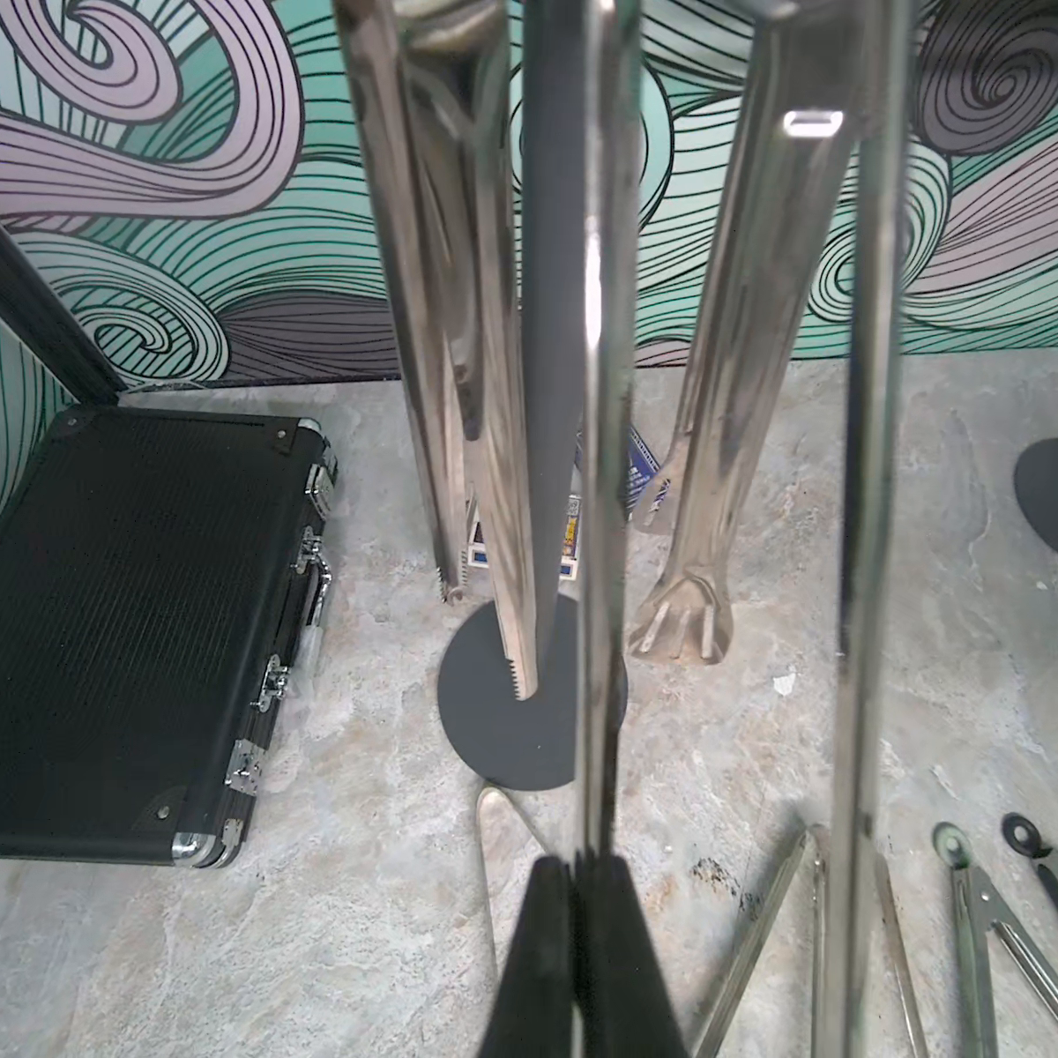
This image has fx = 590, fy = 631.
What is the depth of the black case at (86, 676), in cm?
41.1
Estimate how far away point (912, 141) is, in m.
0.469
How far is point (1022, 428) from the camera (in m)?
0.583
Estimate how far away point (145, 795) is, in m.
0.356
